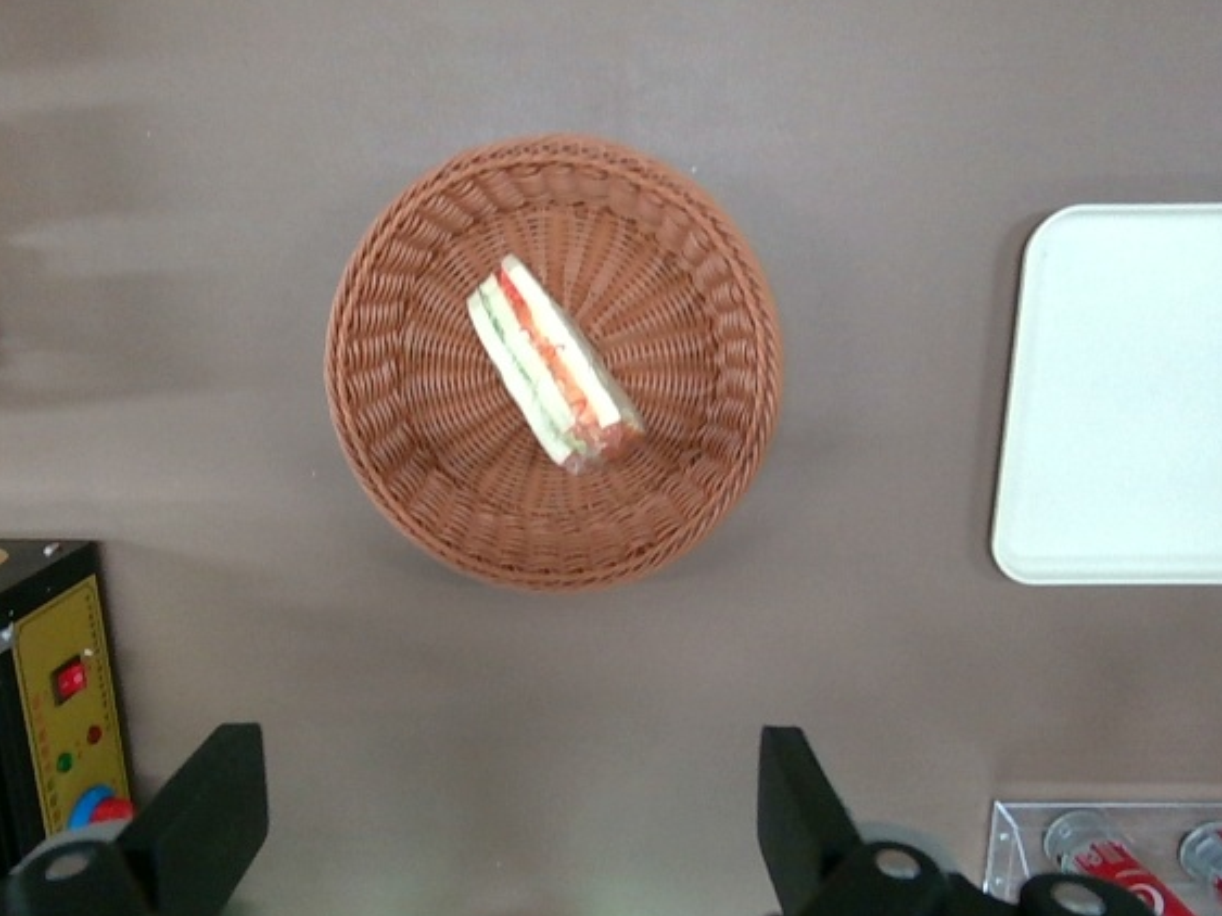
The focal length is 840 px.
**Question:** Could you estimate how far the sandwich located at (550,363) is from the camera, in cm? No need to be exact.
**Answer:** 49 centimetres.

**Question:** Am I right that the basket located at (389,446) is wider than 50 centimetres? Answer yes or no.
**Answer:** No.

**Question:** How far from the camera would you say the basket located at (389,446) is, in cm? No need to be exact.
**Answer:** 58 centimetres.

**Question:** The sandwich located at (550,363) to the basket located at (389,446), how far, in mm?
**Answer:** 147 millimetres.

